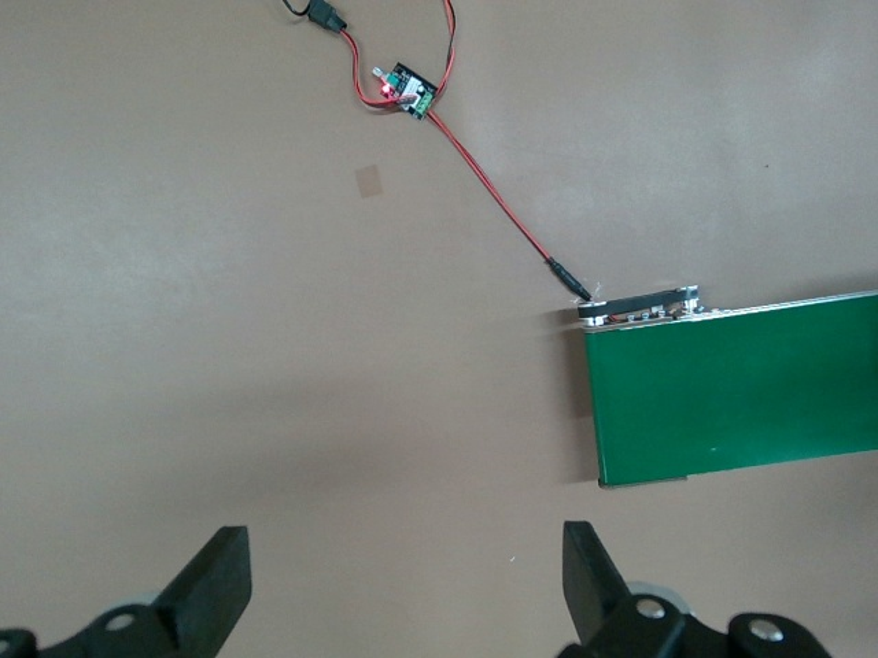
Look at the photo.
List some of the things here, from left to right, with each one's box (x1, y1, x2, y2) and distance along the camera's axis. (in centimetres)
small green circuit board: [384, 63, 438, 121]; 52.1 cm
black power connector: [546, 258, 593, 302]; 54.8 cm
green rectangular panel: [586, 292, 878, 487]; 49.1 cm

